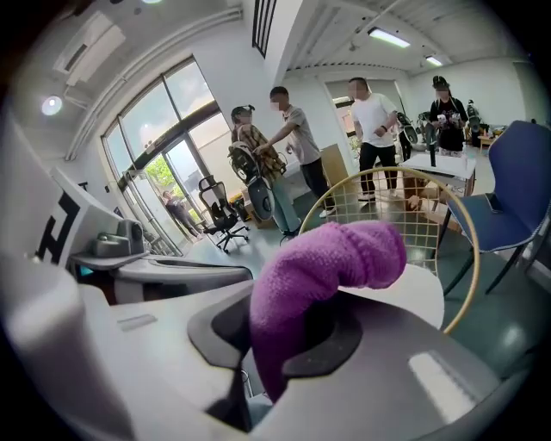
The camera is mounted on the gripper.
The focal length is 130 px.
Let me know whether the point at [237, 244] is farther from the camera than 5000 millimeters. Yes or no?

no

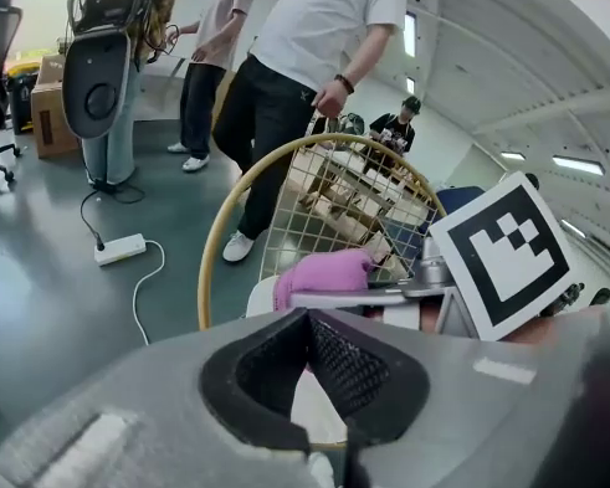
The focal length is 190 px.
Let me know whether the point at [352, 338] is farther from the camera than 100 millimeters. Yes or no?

no

